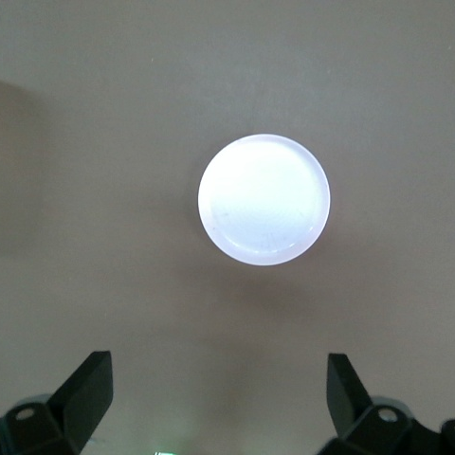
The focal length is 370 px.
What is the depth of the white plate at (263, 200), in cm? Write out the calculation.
Physical size ≈ 18.6 cm
Opposite edges: (198, 200), (330, 200)
Size in the image = 330 - 198 = 132 px
Distance from the camera = focal length · physical size / size in the image = 370 · 18.6 / 132 = 52.1 cm
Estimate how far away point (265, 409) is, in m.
0.607
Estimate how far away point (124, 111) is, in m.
0.516
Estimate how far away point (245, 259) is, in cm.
54.0
